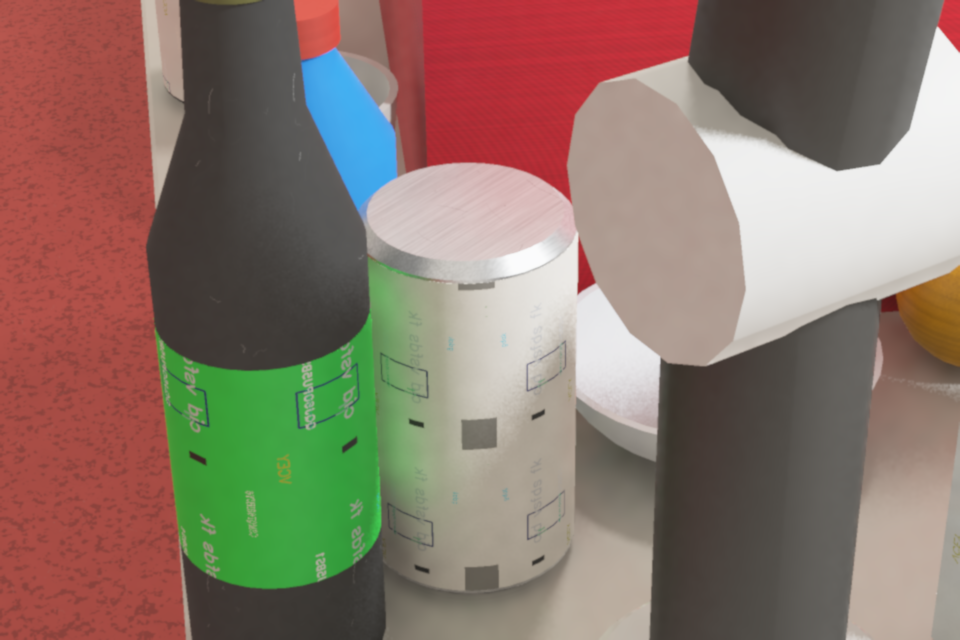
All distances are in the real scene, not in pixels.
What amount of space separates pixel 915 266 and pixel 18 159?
6.132 ft

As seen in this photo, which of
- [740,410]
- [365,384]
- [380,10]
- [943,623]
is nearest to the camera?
[740,410]

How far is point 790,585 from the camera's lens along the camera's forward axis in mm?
520

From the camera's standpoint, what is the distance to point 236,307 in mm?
547

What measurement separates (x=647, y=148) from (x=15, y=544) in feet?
4.307

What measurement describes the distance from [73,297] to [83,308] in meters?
0.024

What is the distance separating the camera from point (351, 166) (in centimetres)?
65.5

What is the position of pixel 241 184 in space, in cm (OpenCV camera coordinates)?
(-6.1, -3.5, 53.9)

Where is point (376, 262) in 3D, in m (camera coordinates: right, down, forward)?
(-0.030, -0.016, 0.600)

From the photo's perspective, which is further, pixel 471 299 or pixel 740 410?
pixel 471 299

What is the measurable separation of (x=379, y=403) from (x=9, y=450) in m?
1.231

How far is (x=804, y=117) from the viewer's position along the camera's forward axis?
1.455ft

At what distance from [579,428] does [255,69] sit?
244 mm

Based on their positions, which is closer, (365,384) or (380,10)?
(365,384)

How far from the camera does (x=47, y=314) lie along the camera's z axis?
77.99 inches

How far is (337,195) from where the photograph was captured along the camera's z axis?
556 mm

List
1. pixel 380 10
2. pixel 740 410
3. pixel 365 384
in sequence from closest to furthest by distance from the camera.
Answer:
pixel 740 410 → pixel 365 384 → pixel 380 10

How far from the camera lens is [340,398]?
1.884ft

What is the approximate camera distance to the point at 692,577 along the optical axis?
526 mm

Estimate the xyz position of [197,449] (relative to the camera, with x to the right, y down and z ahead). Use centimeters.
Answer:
(-7.8, 3.6, 57.9)

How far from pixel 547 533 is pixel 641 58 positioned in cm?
17.6

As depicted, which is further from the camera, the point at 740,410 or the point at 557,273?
the point at 557,273

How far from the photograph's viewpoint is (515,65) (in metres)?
0.719
